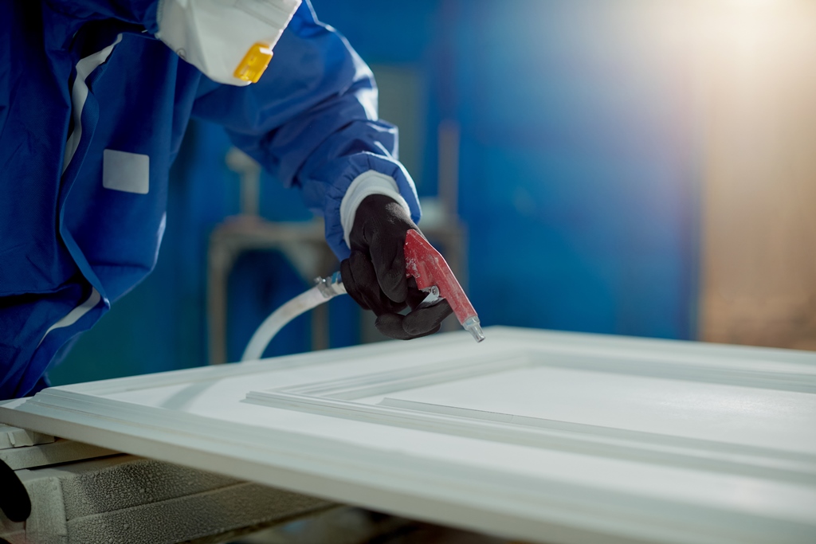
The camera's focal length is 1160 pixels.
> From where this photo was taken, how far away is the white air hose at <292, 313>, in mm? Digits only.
1119
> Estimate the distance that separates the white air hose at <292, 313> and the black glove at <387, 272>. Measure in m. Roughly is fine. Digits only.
0.16
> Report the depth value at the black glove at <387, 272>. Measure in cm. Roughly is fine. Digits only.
100
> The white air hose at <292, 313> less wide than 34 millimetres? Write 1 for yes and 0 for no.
1
